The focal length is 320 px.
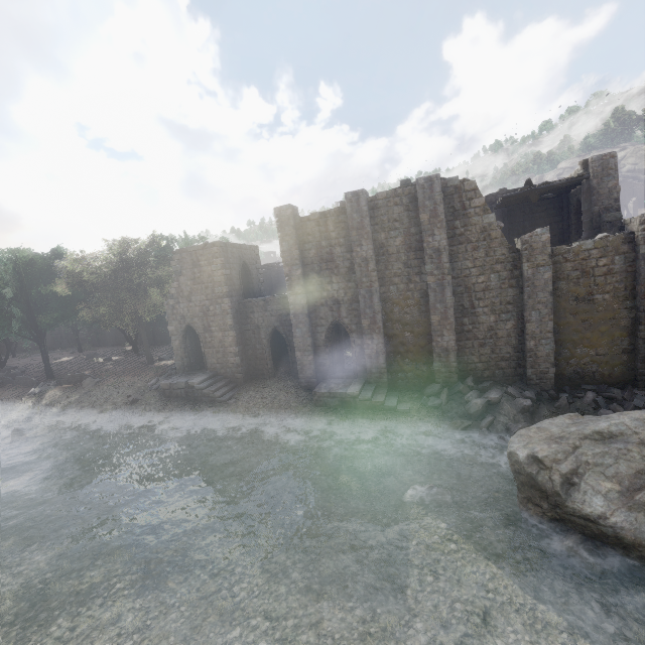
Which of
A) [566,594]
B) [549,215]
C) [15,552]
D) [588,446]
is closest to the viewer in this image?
[566,594]

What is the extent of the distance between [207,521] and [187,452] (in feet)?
19.6

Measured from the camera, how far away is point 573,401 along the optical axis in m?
17.4

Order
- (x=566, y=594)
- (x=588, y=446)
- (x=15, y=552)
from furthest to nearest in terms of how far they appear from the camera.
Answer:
(x=15, y=552) > (x=588, y=446) > (x=566, y=594)

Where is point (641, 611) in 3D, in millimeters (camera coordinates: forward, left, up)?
(8414, -8322, -7533)

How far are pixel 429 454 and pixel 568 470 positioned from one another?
622 cm

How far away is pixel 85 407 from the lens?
24.4 m

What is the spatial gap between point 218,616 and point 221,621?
0.20 meters

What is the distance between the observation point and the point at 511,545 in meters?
10.6

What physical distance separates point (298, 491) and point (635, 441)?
41.2 feet

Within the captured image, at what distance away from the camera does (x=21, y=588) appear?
10734mm

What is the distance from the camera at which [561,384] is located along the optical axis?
18.2 meters

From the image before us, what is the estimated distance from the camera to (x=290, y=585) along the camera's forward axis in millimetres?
10016

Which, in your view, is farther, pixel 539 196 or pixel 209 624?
pixel 539 196

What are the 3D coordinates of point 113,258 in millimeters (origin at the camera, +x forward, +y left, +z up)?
(25234, 16363, 5007)

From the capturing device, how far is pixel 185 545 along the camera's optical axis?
38.9ft

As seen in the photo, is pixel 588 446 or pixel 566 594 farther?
pixel 588 446

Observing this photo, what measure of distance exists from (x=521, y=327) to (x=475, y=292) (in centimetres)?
318

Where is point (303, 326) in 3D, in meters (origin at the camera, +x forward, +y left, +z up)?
(22.38, 1.29, -0.24)

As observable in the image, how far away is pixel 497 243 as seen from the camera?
714 inches

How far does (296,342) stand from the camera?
22719 mm

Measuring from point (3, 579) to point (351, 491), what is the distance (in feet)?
41.5
